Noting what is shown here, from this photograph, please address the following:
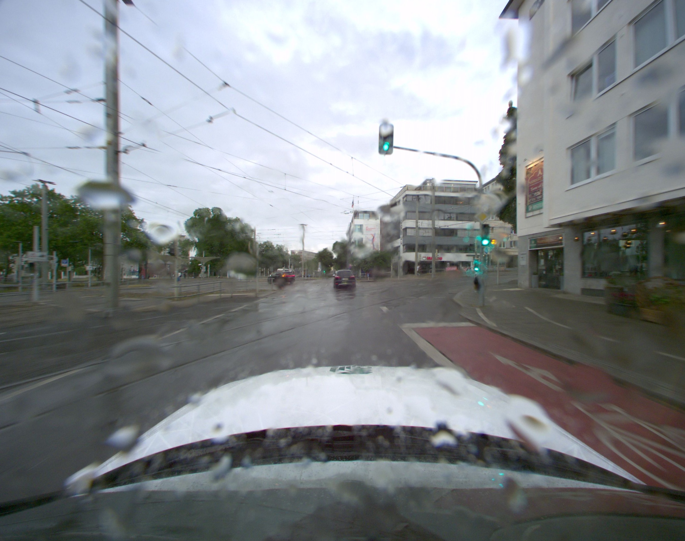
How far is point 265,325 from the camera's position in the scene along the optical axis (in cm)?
716

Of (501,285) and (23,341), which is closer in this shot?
(23,341)

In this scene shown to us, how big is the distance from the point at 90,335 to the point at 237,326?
342 cm

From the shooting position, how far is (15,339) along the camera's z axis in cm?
609

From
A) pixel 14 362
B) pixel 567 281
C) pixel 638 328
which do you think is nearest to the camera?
pixel 14 362

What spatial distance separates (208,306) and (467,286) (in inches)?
677

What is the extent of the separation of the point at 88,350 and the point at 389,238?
196 ft

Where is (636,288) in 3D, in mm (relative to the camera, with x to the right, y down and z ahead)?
(7851, 534, 6964)

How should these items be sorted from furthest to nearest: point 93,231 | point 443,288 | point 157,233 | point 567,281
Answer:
point 157,233
point 93,231
point 443,288
point 567,281

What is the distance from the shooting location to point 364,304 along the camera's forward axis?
10966 millimetres

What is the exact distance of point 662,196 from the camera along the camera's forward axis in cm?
770

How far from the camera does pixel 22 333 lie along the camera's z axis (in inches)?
266

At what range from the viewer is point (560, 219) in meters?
11.3

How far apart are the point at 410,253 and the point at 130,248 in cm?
4740

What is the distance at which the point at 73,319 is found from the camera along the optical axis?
335 inches

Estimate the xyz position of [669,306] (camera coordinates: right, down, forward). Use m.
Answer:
(7.66, 0.88, 6.09)

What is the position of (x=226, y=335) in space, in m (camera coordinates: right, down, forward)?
(-2.88, 1.56, 6.11)

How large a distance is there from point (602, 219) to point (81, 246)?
54385 millimetres

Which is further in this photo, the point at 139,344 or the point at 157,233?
the point at 157,233

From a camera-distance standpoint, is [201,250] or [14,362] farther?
[201,250]

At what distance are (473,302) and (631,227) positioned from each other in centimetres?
820

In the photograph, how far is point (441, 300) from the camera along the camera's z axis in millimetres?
12399

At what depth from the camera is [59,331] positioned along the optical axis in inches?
269
